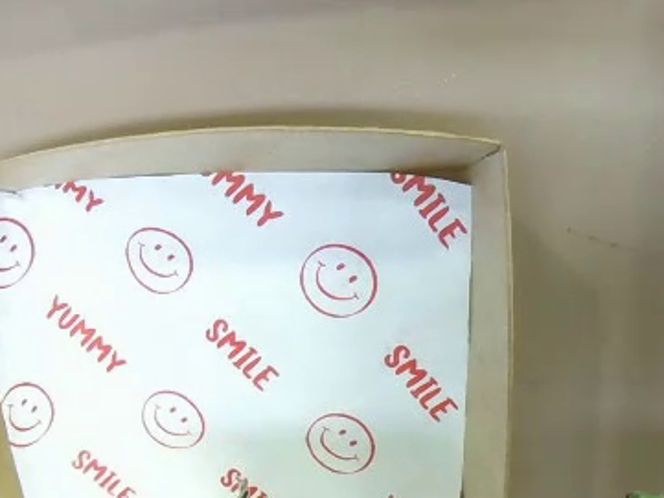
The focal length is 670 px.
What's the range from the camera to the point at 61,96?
15.5 cm.
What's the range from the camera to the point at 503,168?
12.7 cm.
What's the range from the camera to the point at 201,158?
14.4 cm.
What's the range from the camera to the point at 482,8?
13.1 cm.
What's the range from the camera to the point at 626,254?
13.7 cm.
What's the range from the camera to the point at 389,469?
16.1 cm.
